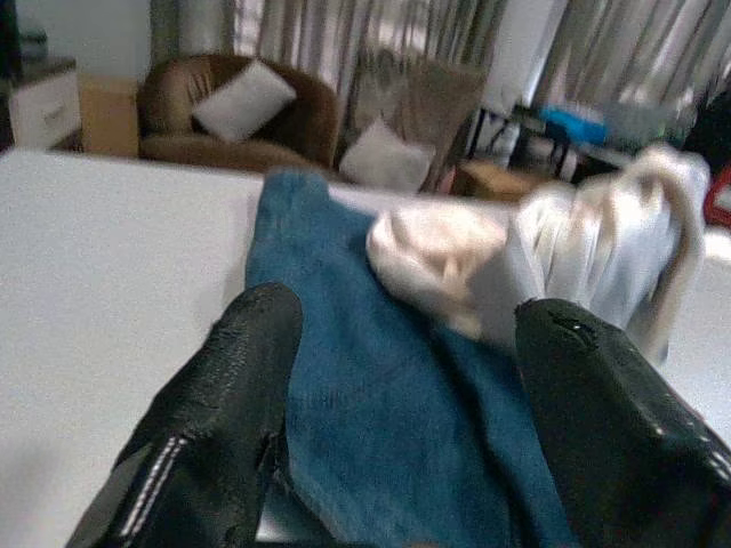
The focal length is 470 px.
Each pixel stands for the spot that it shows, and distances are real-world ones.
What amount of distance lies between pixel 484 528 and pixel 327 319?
0.153 metres

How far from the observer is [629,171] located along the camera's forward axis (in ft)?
0.961

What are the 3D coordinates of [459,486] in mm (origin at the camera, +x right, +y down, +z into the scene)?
(43, 97, 214)

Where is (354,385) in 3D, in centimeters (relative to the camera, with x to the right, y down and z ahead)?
(-0.7, 6.0, 25.3)

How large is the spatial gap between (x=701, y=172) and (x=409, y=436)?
0.245 m

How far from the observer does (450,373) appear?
0.279 metres

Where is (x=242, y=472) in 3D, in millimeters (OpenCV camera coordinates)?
(-18, 28, 67)

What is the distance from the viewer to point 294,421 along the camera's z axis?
230 millimetres

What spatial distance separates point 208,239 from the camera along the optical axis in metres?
0.423

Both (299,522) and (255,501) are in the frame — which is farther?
(299,522)

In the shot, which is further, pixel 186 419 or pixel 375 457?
pixel 375 457

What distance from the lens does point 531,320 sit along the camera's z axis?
93 mm

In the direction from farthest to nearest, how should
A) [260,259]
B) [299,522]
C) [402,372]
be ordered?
[260,259], [402,372], [299,522]

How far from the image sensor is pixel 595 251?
270 mm

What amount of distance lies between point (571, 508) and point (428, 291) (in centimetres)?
25.5

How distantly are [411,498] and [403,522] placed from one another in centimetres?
1.1

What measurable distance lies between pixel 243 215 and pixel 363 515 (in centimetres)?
35.1

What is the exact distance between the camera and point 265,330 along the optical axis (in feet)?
0.260

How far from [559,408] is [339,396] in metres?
0.176

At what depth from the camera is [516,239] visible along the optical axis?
0.869 ft

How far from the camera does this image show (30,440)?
21.5 centimetres

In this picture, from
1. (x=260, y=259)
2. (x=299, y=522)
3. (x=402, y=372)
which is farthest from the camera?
(x=260, y=259)
